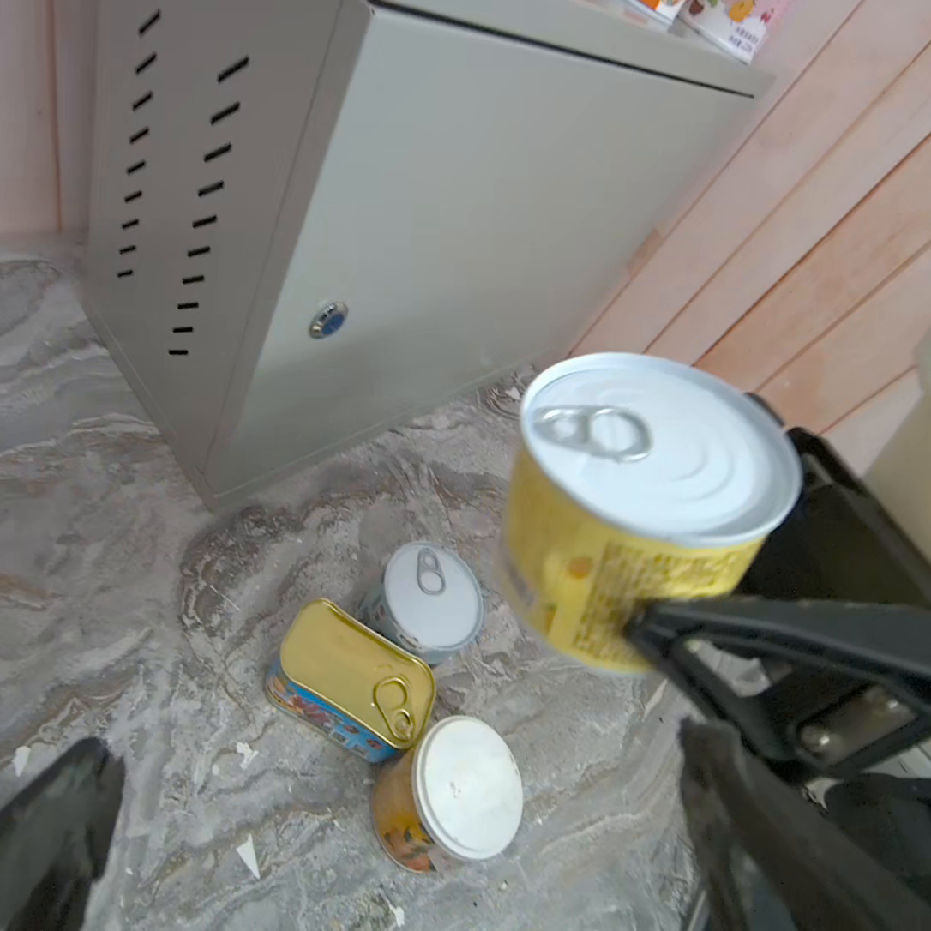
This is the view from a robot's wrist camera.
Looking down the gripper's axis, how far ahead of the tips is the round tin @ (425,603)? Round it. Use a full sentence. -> The round tin @ (425,603) lies ahead of the gripper tips, along the gripper axis, by 24 cm.
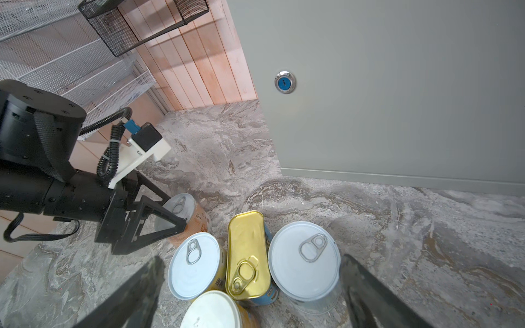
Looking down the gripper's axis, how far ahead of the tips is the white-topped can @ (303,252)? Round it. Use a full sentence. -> The white-topped can @ (303,252) lies ahead of the gripper tips, along the gripper axis, by 7 cm.
